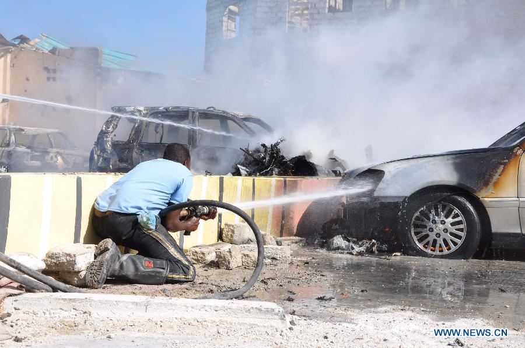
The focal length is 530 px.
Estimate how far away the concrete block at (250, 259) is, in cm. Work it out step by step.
Edges: (249, 250), (249, 268)
Physical size ≈ 17.9 cm
Size in pixels = 268 - 250 = 18 px
Depth = focal length · physical size / size in pixels = 530 · 17.9 / 18 = 527.1 cm
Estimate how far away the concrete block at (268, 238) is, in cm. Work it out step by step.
Edges: (261, 231), (277, 244)
Physical size ≈ 23.9 cm
Size in pixels = √((277 - 261)² + (244 - 231)²) = 21 px
Depth = focal length · physical size / size in pixels = 530 · 23.9 / 21 = 603.2 cm
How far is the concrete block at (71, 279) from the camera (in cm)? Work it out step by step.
Edges: (58, 279), (84, 279)
Physical size ≈ 19.3 cm
Size in pixels = 84 - 58 = 26 px
Depth = focal length · physical size / size in pixels = 530 · 19.3 / 26 = 393.4 cm
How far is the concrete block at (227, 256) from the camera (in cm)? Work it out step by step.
Edges: (215, 256), (241, 256)
Physical size ≈ 25.8 cm
Size in pixels = 241 - 215 = 26 px
Depth = focal length · physical size / size in pixels = 530 · 25.8 / 26 = 525.9 cm
